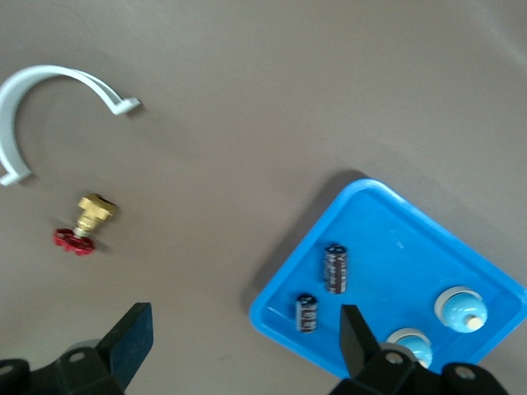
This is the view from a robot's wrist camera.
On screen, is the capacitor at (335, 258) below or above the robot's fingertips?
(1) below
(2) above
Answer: 2
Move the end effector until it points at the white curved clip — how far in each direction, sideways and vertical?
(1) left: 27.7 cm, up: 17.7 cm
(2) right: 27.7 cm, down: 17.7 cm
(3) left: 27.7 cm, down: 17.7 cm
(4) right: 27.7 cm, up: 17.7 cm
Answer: 1
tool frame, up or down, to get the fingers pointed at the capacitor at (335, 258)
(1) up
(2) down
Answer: 2
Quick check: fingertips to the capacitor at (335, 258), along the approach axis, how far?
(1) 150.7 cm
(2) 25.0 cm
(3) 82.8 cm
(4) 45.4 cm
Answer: 2
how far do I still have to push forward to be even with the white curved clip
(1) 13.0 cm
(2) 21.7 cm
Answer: 2
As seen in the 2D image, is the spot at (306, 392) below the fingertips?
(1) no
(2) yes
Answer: 2
